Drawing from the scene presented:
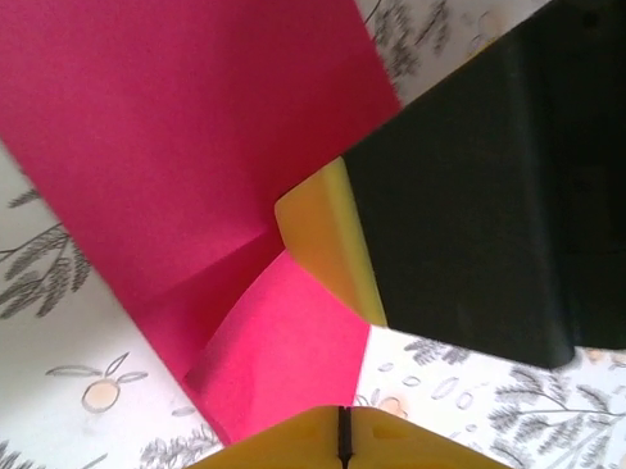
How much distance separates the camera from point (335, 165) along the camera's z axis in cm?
9.0

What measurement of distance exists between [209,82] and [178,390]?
0.081m

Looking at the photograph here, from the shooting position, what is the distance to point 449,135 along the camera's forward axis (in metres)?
0.080

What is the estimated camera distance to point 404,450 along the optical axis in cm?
7.1

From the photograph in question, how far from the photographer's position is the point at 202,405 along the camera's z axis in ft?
0.447

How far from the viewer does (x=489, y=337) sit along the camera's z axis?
0.292 feet

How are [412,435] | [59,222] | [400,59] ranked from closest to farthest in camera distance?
[412,435], [59,222], [400,59]

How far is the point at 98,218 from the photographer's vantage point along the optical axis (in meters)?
0.122

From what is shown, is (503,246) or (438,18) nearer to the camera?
(503,246)

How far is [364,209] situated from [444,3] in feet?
0.323

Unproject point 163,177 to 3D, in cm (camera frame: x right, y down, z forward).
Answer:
(-3.7, -1.4, 12.7)

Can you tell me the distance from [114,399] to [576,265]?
0.367 feet

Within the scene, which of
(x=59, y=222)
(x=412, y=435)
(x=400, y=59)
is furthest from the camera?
(x=400, y=59)

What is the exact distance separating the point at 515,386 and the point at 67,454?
0.494ft

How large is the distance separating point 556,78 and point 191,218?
0.295ft

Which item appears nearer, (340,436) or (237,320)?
(340,436)

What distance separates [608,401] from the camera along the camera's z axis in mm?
209

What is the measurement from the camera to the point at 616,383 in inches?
8.27

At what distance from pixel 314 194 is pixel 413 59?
78 mm

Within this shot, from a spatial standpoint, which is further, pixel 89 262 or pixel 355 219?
pixel 89 262

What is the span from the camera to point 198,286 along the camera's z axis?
133 millimetres

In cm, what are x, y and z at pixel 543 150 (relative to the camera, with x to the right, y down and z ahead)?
(3.6, -1.3, 7.7)

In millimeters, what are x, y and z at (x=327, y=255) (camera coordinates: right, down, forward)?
(3, 4, 104)
